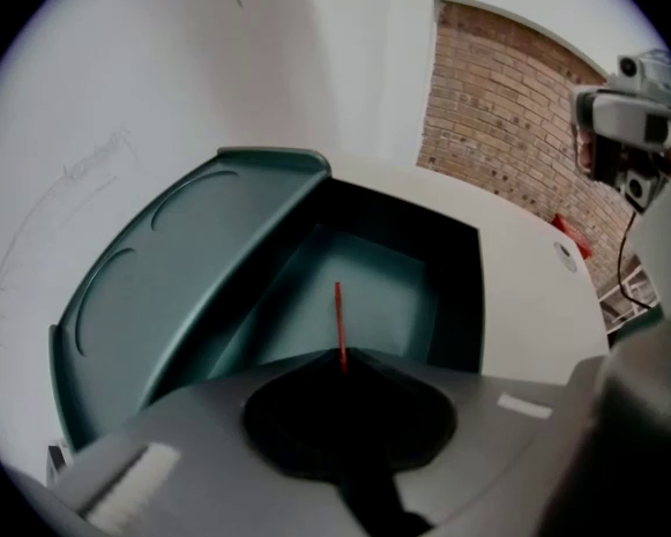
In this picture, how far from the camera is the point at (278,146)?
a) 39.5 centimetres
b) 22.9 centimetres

b) 22.9 centimetres

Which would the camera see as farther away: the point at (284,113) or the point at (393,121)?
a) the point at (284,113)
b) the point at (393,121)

b) the point at (393,121)

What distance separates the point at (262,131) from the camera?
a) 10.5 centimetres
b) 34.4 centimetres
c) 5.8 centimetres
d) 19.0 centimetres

d) 19.0 centimetres

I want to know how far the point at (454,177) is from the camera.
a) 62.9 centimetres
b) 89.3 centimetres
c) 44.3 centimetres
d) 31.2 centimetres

b) 89.3 centimetres

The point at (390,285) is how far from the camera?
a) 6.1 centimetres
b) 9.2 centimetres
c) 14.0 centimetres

c) 14.0 centimetres

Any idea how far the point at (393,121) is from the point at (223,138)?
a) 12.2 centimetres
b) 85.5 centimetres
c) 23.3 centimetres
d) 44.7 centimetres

b) 85.5 centimetres

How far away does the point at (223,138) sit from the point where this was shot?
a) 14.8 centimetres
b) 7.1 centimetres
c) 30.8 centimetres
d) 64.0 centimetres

a) 14.8 centimetres

